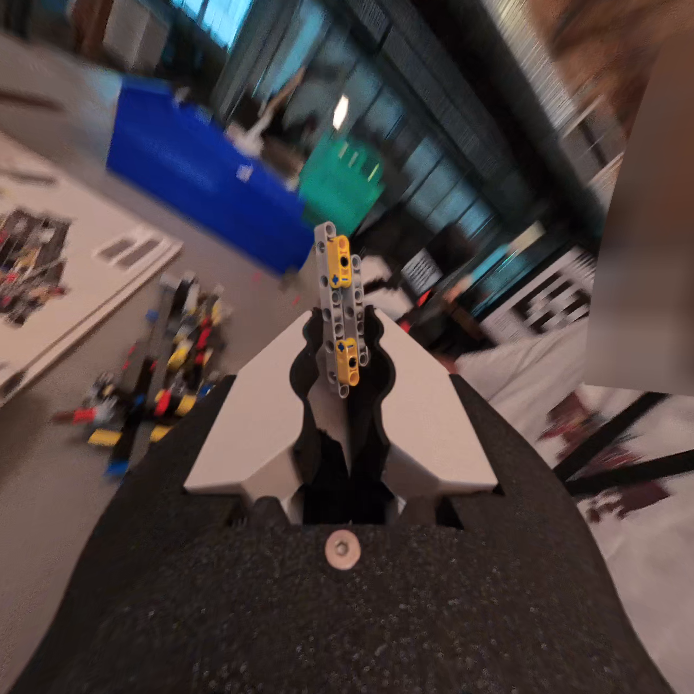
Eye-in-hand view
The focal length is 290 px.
How far are the blue bin at (195, 169) and the green bin at (341, 180) from each other?
A) 367.7cm B) 189.0cm C) 49.9cm D) 97.1cm
-> D
How far from the camera would you say the grey beam assembly at (339, 304) is?
A) 10.1cm B) 14.3cm C) 5.1cm D) 7.2cm
-> B
Tell me whether the blue bin at (195, 169) is closer to the camera than the green bin at (341, 180).
A) Yes B) No
-> A
depth of point (141, 200)
A) 80.4cm B) 38.6cm
-> B
Which object lies further away from the lens, point (579, 57) or point (8, 634)?
A) point (579, 57) B) point (8, 634)
-> A
